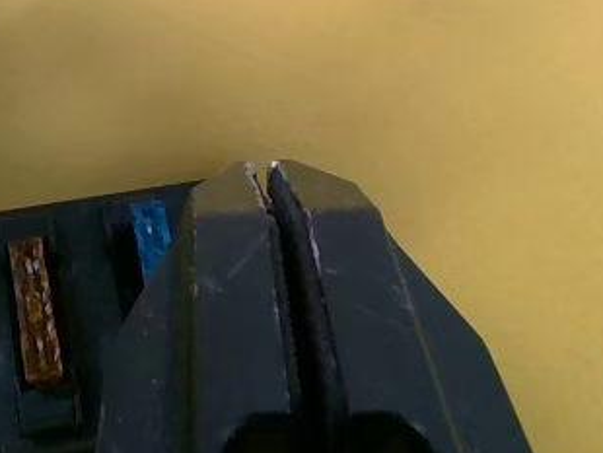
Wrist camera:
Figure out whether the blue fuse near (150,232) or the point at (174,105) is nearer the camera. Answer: the blue fuse near (150,232)
